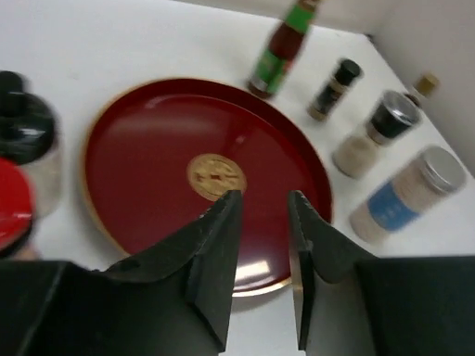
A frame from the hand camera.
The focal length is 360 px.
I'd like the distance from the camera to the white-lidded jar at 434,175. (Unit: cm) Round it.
39 cm.
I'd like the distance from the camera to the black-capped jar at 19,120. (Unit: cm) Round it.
25 cm.
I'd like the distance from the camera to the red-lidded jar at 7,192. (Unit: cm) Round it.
21 cm.
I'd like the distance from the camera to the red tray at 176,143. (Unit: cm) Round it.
45 cm.
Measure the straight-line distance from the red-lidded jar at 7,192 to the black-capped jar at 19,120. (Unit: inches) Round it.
3 in.
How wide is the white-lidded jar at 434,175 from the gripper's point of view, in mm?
54 mm.
